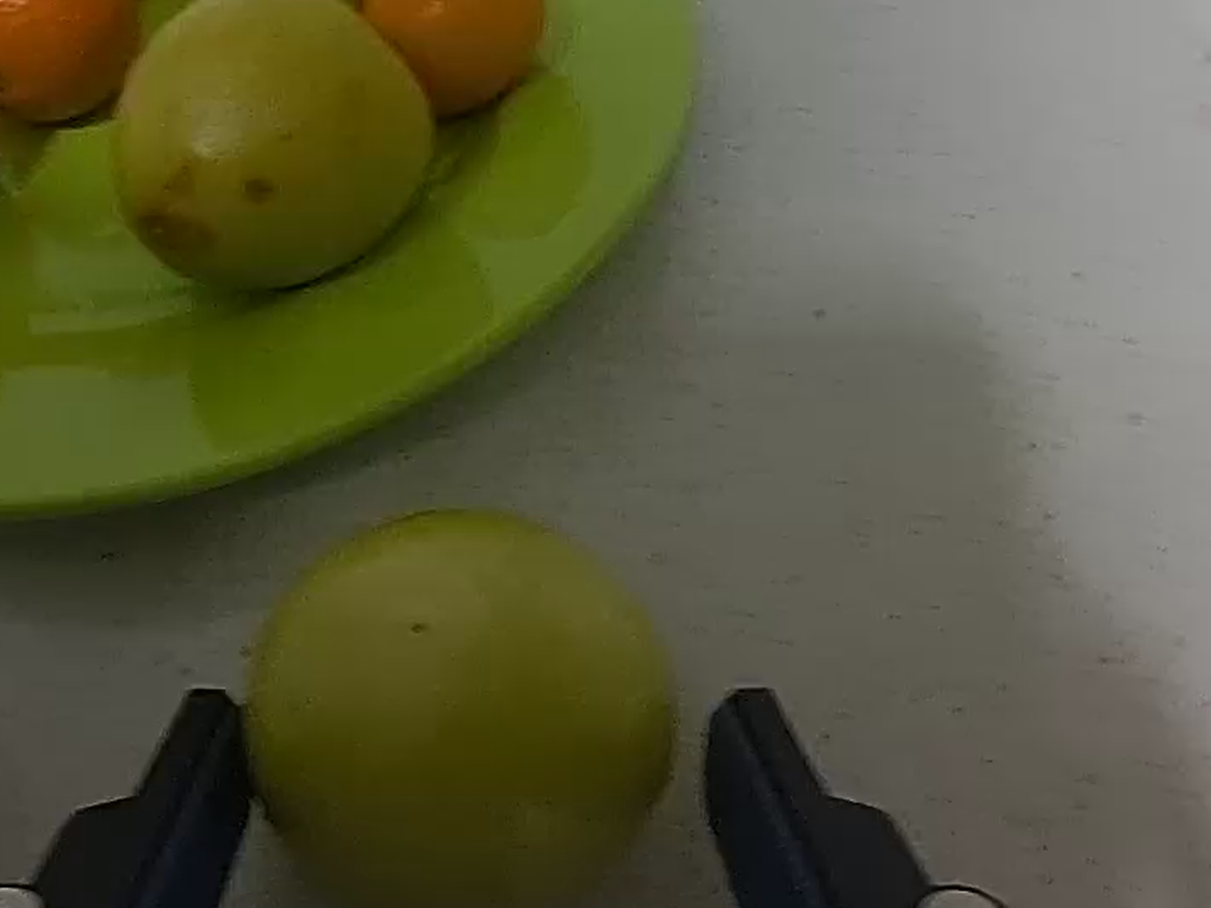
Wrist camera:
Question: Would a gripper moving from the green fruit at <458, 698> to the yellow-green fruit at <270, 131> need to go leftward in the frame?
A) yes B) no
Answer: A

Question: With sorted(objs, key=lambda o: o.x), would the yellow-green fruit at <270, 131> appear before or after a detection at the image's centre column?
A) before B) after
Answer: A

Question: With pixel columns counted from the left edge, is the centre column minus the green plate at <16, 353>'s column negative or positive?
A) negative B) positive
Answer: B

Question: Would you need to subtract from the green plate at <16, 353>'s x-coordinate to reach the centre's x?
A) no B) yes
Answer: A

